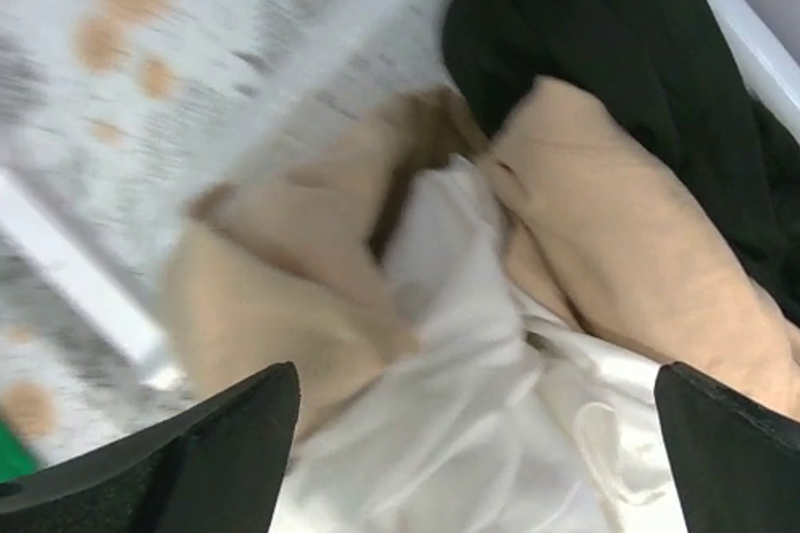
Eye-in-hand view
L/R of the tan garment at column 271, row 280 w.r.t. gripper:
Left.
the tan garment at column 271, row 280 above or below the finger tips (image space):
Above.
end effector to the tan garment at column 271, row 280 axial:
7 cm.
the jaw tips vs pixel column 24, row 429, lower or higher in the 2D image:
Higher.
